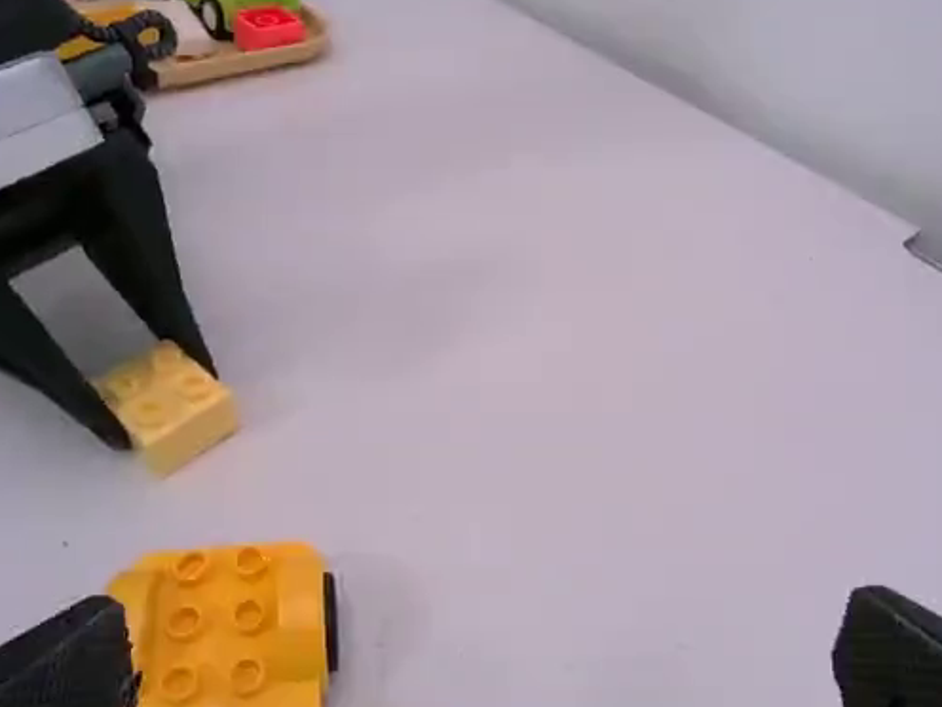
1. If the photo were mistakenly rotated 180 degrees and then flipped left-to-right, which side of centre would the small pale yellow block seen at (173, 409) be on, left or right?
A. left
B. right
A.
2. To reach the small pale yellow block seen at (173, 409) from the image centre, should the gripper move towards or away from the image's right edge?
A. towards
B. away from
B.
